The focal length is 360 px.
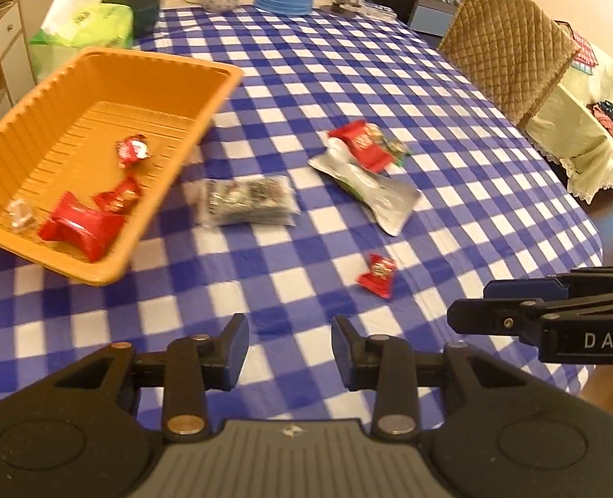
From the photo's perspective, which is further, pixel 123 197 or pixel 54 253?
pixel 123 197

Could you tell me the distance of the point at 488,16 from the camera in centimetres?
85.4

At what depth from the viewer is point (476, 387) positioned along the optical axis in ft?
0.23

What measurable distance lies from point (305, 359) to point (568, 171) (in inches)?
81.74

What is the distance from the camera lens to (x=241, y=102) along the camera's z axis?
41.4 centimetres

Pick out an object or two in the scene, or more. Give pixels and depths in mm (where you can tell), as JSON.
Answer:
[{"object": "orange tray", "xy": [74, 74], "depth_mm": 311}, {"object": "dark clear-wrapped packet", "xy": [247, 202]}, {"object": "red packet", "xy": [361, 147], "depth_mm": 371}, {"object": "silver pouch", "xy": [373, 190], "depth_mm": 341}, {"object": "desk", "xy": [445, 132], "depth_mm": 478}, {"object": "small red candy", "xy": [376, 275], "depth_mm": 294}]

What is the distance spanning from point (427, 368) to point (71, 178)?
350 millimetres

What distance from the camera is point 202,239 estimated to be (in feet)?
0.95

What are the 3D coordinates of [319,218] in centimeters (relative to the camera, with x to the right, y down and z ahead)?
(1.2, -2.8, 33.3)

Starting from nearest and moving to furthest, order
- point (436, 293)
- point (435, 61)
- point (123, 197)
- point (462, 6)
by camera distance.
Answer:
point (123, 197), point (436, 293), point (435, 61), point (462, 6)

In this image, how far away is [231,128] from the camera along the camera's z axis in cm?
38.1

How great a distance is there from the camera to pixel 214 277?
0.28 metres

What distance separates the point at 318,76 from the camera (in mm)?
486

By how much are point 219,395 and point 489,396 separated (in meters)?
0.20

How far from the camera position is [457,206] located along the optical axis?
38.8 cm

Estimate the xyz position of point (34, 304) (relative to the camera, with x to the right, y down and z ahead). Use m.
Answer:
(-0.215, 0.047, 0.223)

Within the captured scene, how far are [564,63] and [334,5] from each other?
67.5 centimetres

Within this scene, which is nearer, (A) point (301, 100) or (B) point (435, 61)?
(A) point (301, 100)
